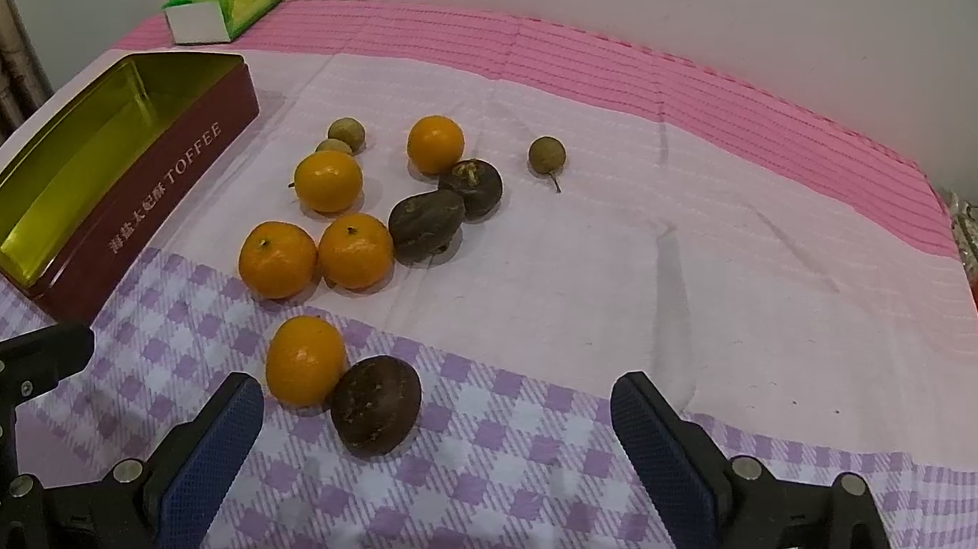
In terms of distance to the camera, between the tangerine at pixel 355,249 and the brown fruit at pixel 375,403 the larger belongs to the tangerine.
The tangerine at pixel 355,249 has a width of 1.5 inches.
